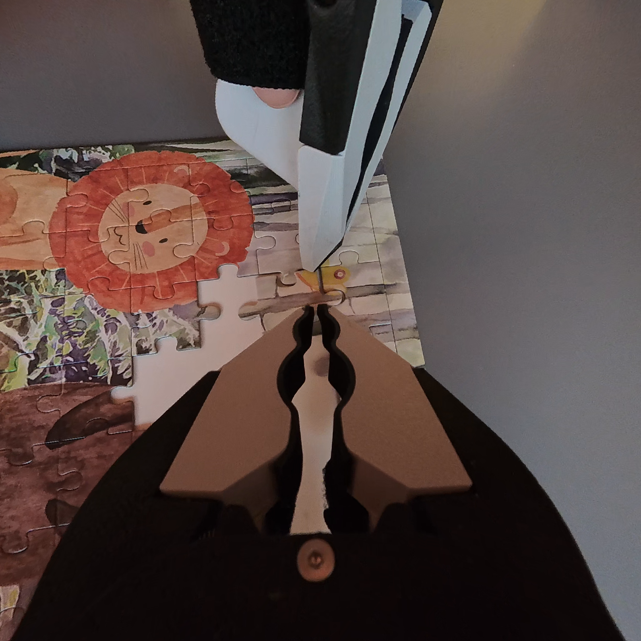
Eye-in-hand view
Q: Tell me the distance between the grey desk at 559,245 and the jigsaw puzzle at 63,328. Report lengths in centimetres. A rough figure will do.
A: 26 cm
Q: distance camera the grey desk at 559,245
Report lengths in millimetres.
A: 177 mm
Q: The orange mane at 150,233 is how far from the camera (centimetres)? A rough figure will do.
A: 17 cm
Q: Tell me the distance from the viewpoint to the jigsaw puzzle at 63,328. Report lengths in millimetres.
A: 152 mm
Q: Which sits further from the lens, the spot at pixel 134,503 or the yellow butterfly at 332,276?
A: the yellow butterfly at 332,276
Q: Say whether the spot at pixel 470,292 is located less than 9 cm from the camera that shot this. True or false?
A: false
